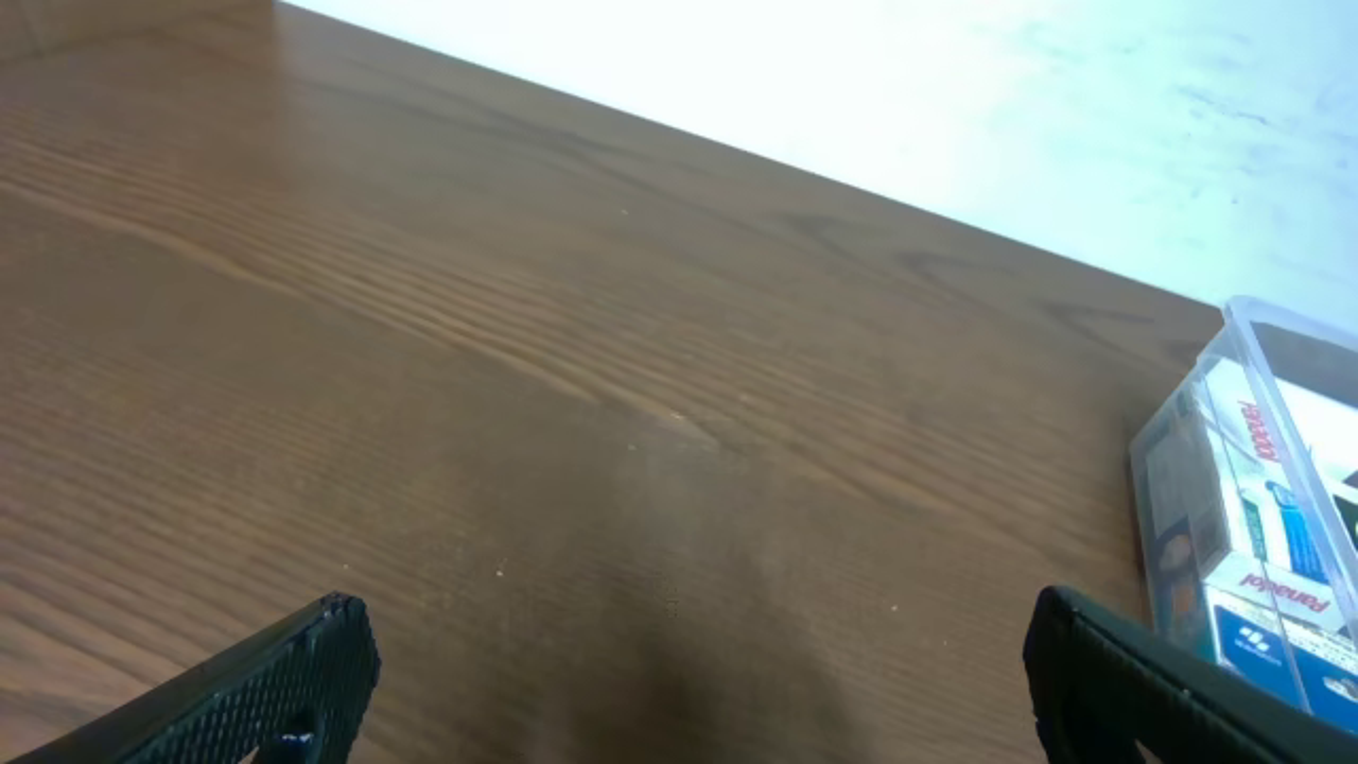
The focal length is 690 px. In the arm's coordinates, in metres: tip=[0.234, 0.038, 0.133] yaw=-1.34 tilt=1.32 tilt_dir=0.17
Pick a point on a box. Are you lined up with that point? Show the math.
Box: pixel (1246, 444)
Going straight down, the gripper lands: below the image
Gap right in the image ~ 0.287 m
Gap up in the image ~ 0.173 m
Image right, in the arm's axes = (cos(yaw), sin(yaw)) = (cos(-1.34), sin(-1.34)) = (0.229, -0.973)
Image up, in the arm's axes = (-sin(yaw), cos(yaw)) = (0.973, 0.229)
Move = gap right * image right + gap up * image up = 0.287 * (0.229, -0.973) + 0.173 * (0.973, 0.229) = (0.234, -0.240) m
Target = tip + move = (0.234, 0.038) + (0.234, -0.240) = (0.468, -0.202) m
Distance to move = sqrt(0.234**2 + (-0.240)**2) = 0.335 m
Lined up (within 0.02 m)? 0.335 >= 0.02, so no
